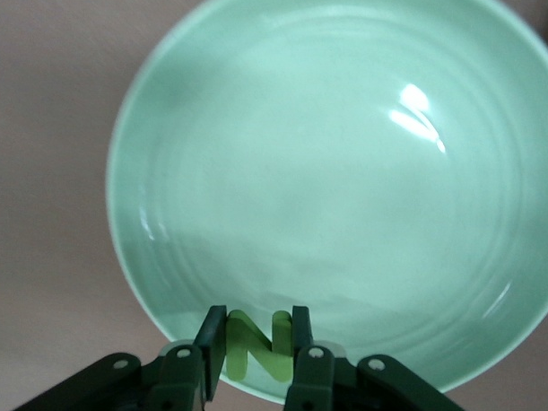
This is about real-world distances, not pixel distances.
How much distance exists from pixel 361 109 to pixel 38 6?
0.156 meters

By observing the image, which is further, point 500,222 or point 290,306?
point 290,306

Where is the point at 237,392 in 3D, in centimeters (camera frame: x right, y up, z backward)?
(-2.3, -11.7, -21.5)

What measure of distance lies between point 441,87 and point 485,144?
0.031 meters

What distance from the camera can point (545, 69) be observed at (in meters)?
0.119

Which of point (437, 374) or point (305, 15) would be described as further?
point (437, 374)

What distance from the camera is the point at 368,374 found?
104 mm

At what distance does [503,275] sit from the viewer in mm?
158

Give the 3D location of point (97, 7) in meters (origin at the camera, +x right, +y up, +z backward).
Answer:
(-0.080, 0.090, -0.158)

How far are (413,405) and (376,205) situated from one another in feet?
0.301

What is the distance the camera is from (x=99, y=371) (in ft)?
0.348

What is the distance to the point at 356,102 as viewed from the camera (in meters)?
0.152

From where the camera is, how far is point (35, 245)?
20.2 centimetres

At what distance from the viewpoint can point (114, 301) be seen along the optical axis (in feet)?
0.678

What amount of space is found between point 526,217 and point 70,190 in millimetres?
224

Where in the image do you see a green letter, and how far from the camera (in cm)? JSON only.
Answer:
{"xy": [254, 347], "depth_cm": 15.3}

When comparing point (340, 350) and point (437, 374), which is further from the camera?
point (437, 374)

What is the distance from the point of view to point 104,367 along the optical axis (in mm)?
108
